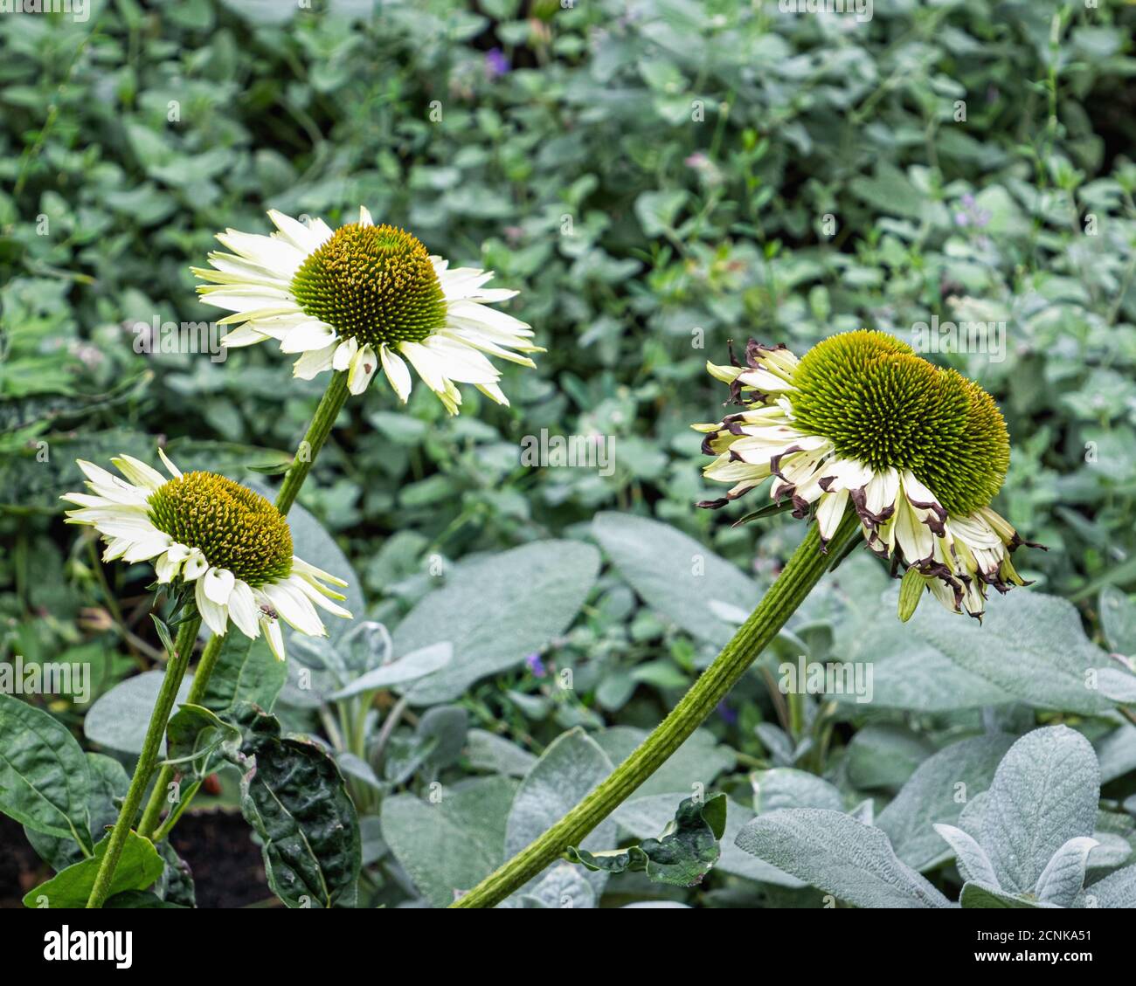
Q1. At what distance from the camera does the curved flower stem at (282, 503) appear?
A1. About 38.3 centimetres.

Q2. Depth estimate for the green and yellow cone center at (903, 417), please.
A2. It's 37.3 centimetres away.

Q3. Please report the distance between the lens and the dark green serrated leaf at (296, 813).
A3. 39.2 centimetres or so.

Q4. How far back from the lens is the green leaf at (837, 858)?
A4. About 39.0 centimetres.

